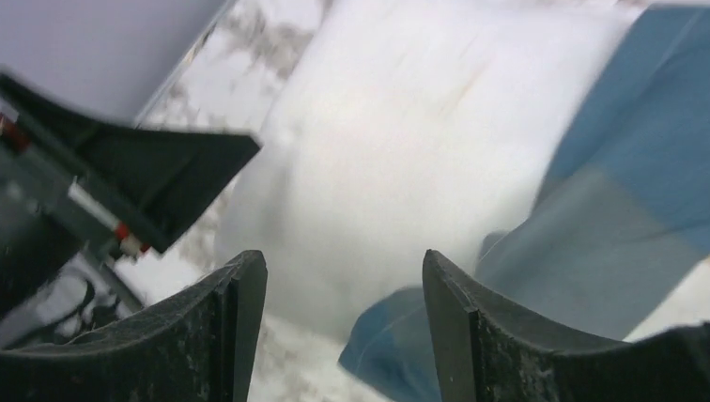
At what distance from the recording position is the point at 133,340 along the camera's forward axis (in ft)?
0.231

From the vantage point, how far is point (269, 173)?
29.1cm

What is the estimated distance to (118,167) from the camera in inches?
7.95

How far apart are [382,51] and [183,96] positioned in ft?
1.203

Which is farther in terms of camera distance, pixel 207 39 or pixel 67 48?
pixel 207 39

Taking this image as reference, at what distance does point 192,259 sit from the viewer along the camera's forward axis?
0.484 m

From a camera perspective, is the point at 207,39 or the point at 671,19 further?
the point at 207,39

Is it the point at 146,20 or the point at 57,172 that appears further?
the point at 146,20

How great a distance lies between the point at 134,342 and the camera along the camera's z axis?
0.224 ft

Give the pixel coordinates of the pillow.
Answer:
(409, 140)

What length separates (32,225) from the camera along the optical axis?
195 millimetres

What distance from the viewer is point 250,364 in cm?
12.9

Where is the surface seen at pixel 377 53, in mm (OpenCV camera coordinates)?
(16, -104, 288)

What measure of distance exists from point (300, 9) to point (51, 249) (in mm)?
436

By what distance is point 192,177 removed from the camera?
0.222 metres

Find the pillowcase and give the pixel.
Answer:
(632, 159)

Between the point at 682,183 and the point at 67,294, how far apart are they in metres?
0.635

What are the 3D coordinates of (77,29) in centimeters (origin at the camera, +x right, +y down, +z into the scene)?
(-33.6, -20.7, 49.3)

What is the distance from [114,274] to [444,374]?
1.690ft
